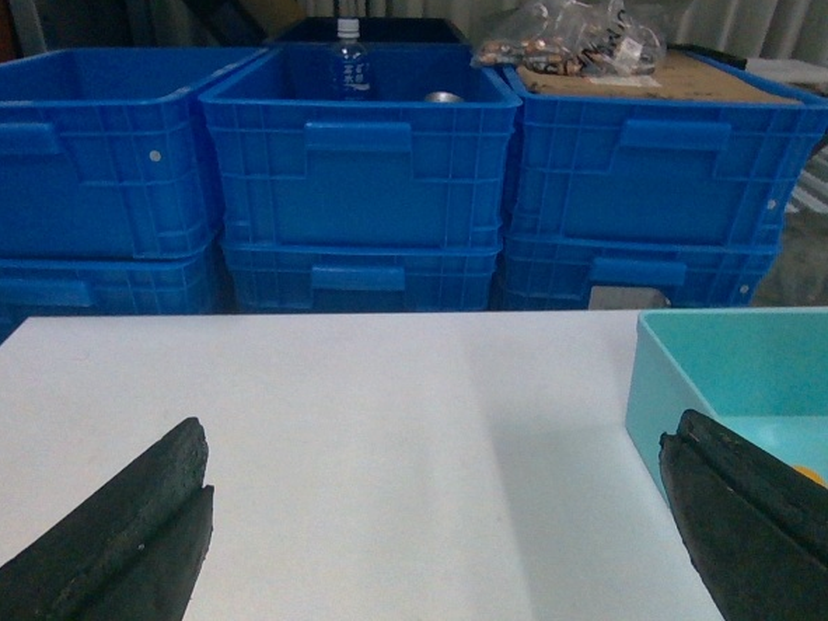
* **end effector tip to the blue box at pixel [695, 355] distance:** 0.40 meters
